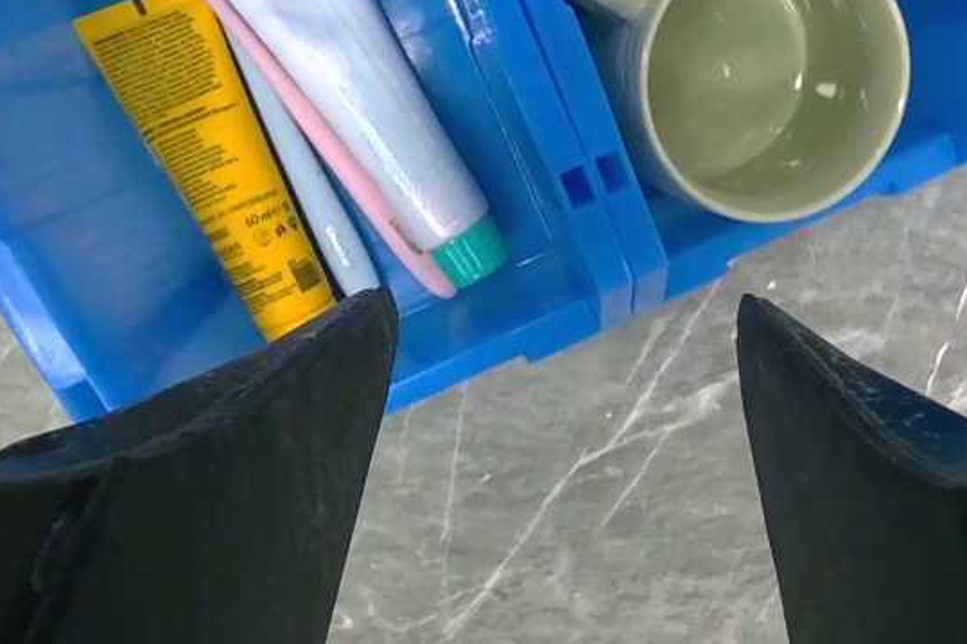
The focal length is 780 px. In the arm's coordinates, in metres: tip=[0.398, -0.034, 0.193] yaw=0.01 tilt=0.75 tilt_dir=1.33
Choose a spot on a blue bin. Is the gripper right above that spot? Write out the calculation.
Blue bin: pixel (501, 322)
Where the gripper would land: (490, 198)
Error right in the picture ≈ 0.002 m
Error up in the picture ≈ -0.043 m
Picture right, in the arm's axes = (cos(yaw), sin(yaw)) = (cos(0.01), sin(0.01)) = (1.000, 0.010)
Picture up, in the arm's axes = (-sin(yaw), cos(yaw)) = (-0.010, 1.000)
Move = error right * picture right + error up * picture up = 0.002 * (1.000, 0.010) + (-0.043) * (-0.010, 1.000) = (0.002, -0.043) m
New position = tip + move = (0.398, -0.034) + (0.002, -0.043) = (0.400, -0.077) m
Length of the move = sqrt(0.002^2 + (-0.043)^2) = 0.043 m
Lined up (within 0.02 m)? 0.043 >= 0.02, so no
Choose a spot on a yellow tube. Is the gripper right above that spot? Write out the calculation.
Yellow tube: pixel (205, 140)
Where the gripper would land: (490, 198)
Error right in the picture ≈ -0.101 m
Error up in the picture ≈ 0.023 m
Picture right, in the arm's axes = (cos(yaw), sin(yaw)) = (cos(0.01), sin(0.01)) = (1.000, 0.010)
Picture up, in the arm's axes = (-sin(yaw), cos(yaw)) = (-0.010, 1.000)
Move = error right * picture right + error up * picture up = -0.101 * (1.000, 0.010) + 0.023 * (-0.010, 1.000) = (-0.101, 0.022) m
New position = tip + move = (0.398, -0.034) + (-0.101, 0.022) = (0.297, -0.012) m
Length of the move = sqrt((-0.101)^2 + 0.022^2) = 0.103 m
Lined up (within 0.02 m)? 0.103 >= 0.02, so no
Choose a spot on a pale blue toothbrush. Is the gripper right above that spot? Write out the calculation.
Pale blue toothbrush: pixel (313, 194)
Where the gripper would land: (490, 198)
Error right in the picture ≈ -0.066 m
Error up in the picture ≈ 0.001 m
Picture right, in the arm's axes = (cos(yaw), sin(yaw)) = (cos(0.01), sin(0.01)) = (1.000, 0.010)
Picture up, in the arm's axes = (-sin(yaw), cos(yaw)) = (-0.010, 1.000)
Move = error right * picture right + error up * picture up = -0.066 * (1.000, 0.010) + 0.001 * (-0.010, 1.000) = (-0.066, 0.000) m
New position = tip + move = (0.398, -0.034) + (-0.066, 0.000) = (0.332, -0.034) m
Length of the move = sqrt((-0.066)^2 + 0.000^2) = 0.066 m
Lined up (within 0.02 m)? 0.066 >= 0.02, so no
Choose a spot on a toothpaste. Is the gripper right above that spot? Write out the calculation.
Toothpaste: pixel (350, 52)
Where the gripper would land: (490, 198)
Error right in the picture ≈ -0.048 m
Error up in the picture ≈ 0.053 m
Picture right, in the arm's axes = (cos(yaw), sin(yaw)) = (cos(0.01), sin(0.01)) = (1.000, 0.010)
Picture up, in the arm's axes = (-sin(yaw), cos(yaw)) = (-0.010, 1.000)
Move = error right * picture right + error up * picture up = -0.048 * (1.000, 0.010) + 0.053 * (-0.010, 1.000) = (-0.049, 0.053) m
New position = tip + move = (0.398, -0.034) + (-0.049, 0.053) = (0.349, 0.019) m
Length of the move = sqrt((-0.049)^2 + 0.053^2) = 0.072 m
Lined up (within 0.02 m)? 0.072 >= 0.02, so no
